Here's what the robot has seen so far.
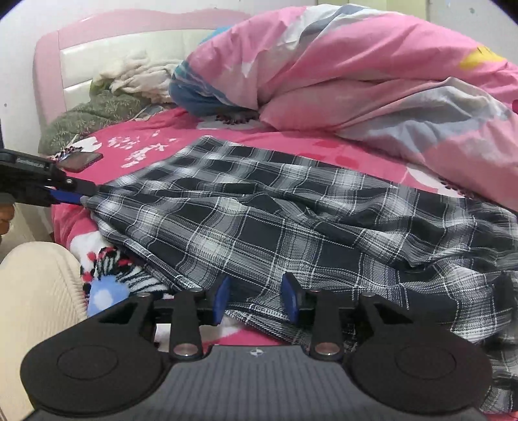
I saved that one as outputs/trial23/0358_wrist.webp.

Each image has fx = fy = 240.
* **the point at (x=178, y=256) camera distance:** 17.3 centimetres
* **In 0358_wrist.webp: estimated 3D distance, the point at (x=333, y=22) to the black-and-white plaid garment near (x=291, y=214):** 40.3 centimetres
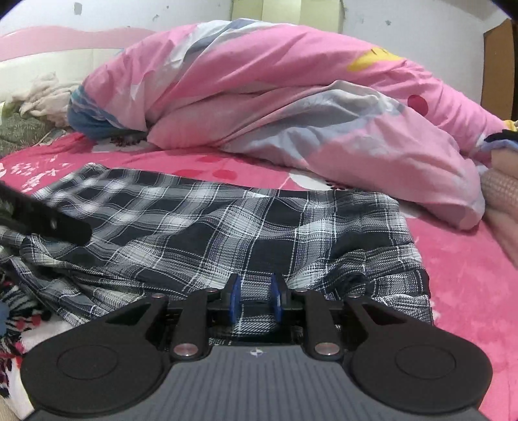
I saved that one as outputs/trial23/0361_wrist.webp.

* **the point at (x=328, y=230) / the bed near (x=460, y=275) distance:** 18.1 centimetres
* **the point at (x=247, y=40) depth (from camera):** 36.3 centimetres
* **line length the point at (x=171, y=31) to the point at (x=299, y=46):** 27.3 centimetres
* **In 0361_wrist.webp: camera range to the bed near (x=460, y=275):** 20.3 centimetres
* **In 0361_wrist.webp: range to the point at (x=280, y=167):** 45.0 centimetres
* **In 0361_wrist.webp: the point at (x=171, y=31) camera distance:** 36.9 centimetres
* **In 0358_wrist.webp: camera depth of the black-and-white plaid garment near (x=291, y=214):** 20.6 centimetres
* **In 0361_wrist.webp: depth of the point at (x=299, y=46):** 35.7 centimetres
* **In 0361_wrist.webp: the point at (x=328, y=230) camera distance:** 19.4 centimetres
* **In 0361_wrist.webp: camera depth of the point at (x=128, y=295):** 13.8 centimetres
